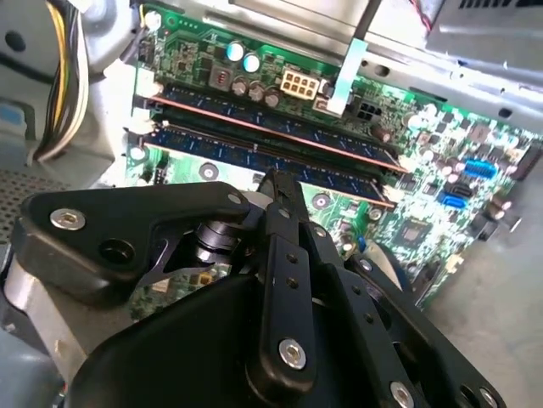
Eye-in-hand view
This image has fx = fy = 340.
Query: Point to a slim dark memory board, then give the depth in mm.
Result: column 255, row 155, 185mm
